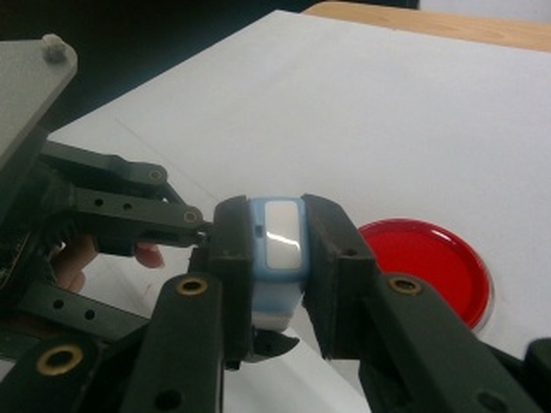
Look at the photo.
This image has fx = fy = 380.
Q1. is there a red dish here
A1. Yes

Q2. Which is closer: the surface at column 352, row 288, the surface at column 321, row 172?
A2. The surface at column 352, row 288

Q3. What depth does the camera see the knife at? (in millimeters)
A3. I don't see any knife in this image.

Q4. Between the surface at column 281, row 18 and the surface at column 248, row 141, what's the distance? (in millimeters)
A4. 276 millimetres

